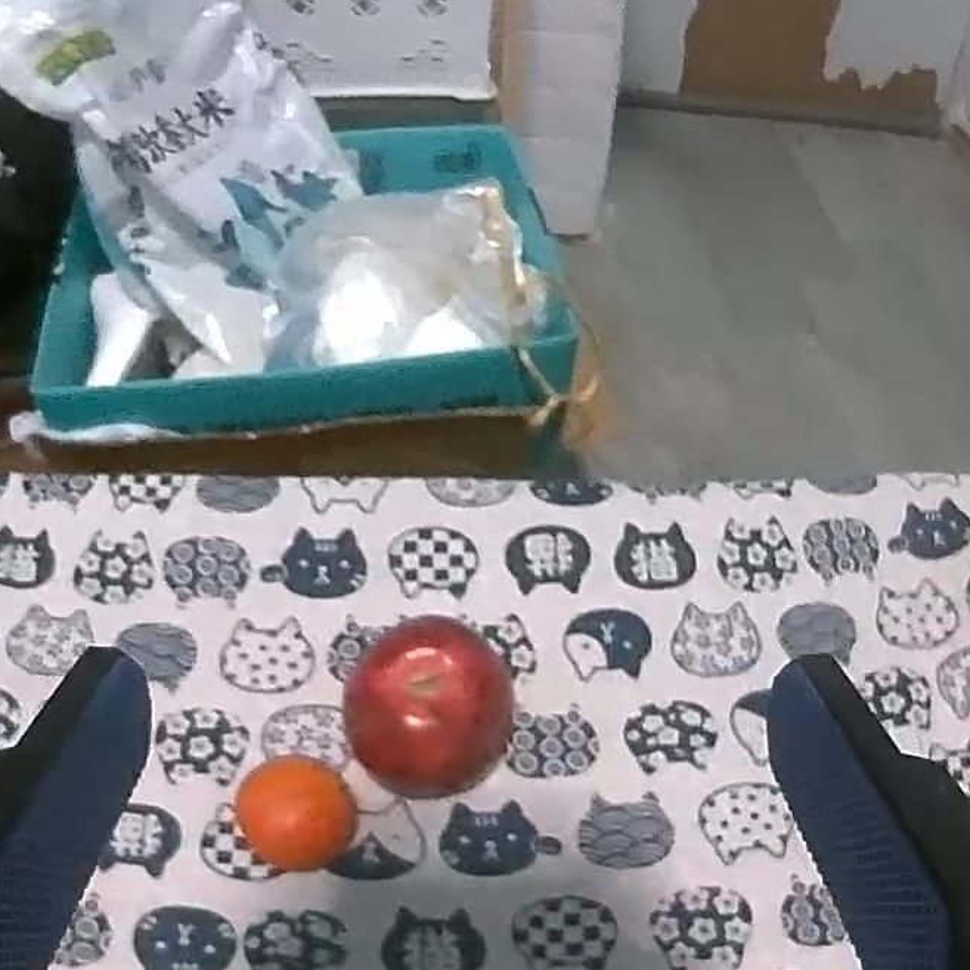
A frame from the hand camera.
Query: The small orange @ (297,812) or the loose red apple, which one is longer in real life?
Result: the loose red apple
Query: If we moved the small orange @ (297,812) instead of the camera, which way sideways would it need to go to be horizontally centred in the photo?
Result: right
